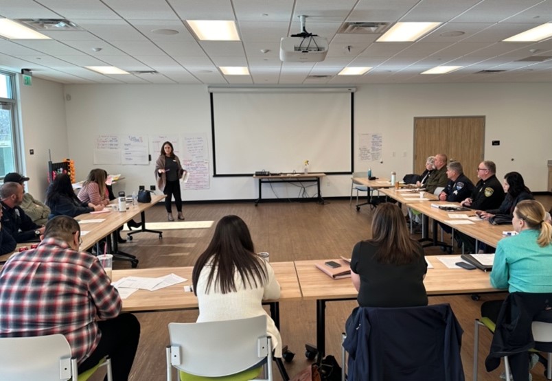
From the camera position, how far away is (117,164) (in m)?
9.56

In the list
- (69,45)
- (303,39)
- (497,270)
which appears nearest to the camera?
(497,270)

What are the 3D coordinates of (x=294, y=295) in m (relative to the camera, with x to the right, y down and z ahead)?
(0.11, 0.61, 2.33)

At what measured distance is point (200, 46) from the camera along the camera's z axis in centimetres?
543

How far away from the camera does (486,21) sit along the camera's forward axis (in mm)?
4418

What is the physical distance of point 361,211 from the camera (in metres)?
8.62

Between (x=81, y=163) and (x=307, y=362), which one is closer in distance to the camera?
(x=307, y=362)

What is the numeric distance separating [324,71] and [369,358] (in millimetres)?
6699

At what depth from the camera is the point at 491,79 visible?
9.45 m

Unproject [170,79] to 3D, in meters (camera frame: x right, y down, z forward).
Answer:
(-2.29, -2.40, 8.66)

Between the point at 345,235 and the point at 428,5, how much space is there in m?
3.68

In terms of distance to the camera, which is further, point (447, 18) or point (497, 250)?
point (447, 18)

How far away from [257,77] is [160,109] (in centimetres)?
265

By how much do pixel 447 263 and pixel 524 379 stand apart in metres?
0.85

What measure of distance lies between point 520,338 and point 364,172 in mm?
7597

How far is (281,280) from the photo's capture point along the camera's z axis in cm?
256

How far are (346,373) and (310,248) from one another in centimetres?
328

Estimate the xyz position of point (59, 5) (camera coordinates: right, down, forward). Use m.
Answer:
(-2.02, -1.73, 3.71)

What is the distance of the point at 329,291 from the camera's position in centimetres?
237

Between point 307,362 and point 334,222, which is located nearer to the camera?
point 307,362

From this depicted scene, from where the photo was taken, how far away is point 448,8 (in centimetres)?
395

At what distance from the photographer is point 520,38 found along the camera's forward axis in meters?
5.27

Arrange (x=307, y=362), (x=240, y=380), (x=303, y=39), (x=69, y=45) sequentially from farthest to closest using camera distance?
(x=69, y=45), (x=303, y=39), (x=307, y=362), (x=240, y=380)
